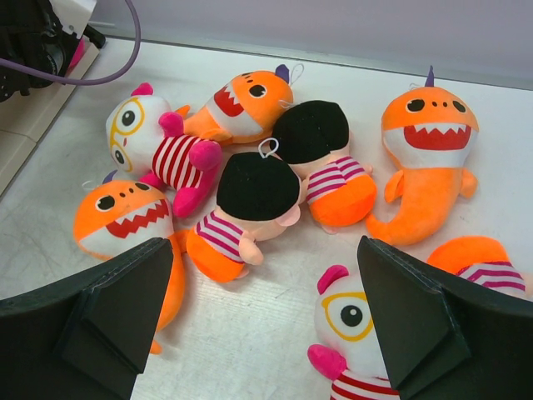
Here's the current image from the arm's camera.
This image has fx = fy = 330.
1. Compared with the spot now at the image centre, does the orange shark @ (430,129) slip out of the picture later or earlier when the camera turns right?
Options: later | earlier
later
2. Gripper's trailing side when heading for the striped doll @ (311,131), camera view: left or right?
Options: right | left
left
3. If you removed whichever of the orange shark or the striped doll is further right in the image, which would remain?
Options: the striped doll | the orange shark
the striped doll
